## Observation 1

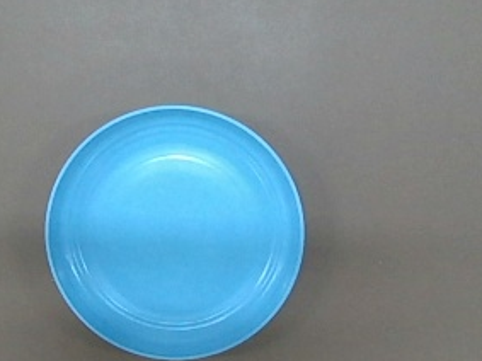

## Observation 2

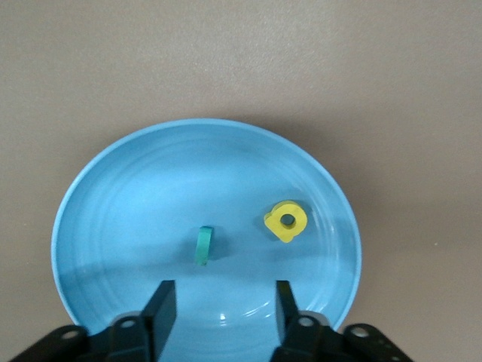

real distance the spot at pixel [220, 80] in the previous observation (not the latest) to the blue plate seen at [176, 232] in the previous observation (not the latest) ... 12.3 cm.
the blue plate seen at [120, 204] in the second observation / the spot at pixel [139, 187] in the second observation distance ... 1.8 cm.
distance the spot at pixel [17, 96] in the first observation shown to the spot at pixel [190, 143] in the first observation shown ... 13.9 cm.
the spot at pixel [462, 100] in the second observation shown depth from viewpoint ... 18.4 cm.
